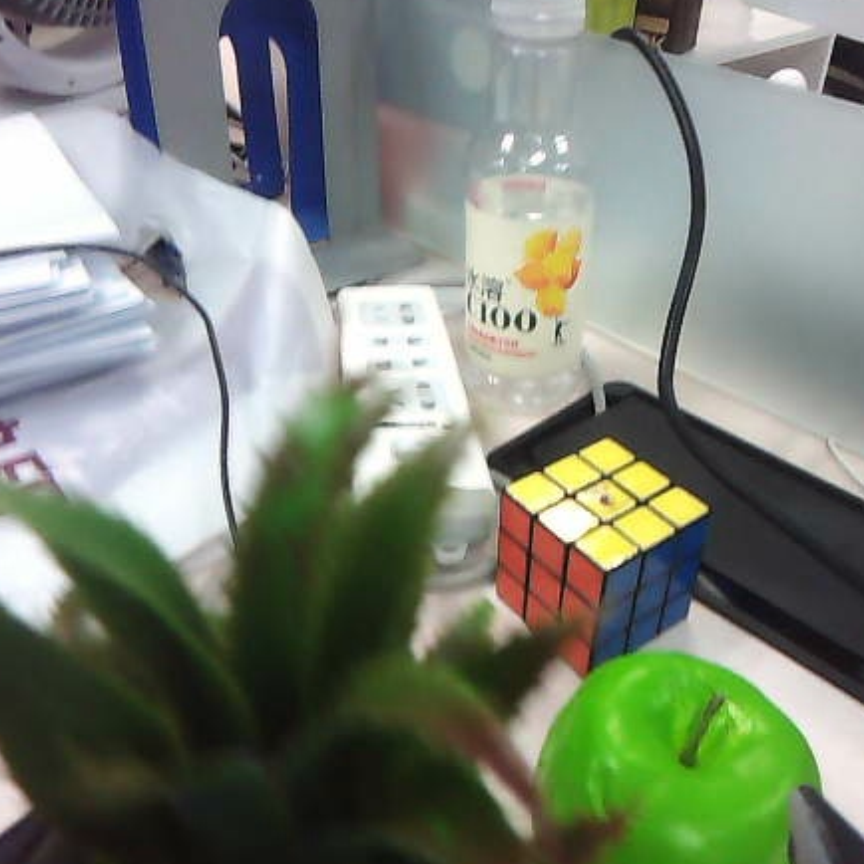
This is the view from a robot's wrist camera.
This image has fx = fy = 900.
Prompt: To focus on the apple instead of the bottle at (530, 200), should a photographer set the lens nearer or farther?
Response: nearer

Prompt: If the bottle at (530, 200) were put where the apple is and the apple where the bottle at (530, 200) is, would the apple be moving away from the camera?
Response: yes

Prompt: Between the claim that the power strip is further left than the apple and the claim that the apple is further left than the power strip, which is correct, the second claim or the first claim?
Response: the first claim

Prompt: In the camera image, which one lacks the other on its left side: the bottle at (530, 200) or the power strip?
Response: the power strip

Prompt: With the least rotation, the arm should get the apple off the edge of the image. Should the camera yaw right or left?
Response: left

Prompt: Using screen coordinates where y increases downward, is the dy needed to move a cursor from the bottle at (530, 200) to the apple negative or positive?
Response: positive

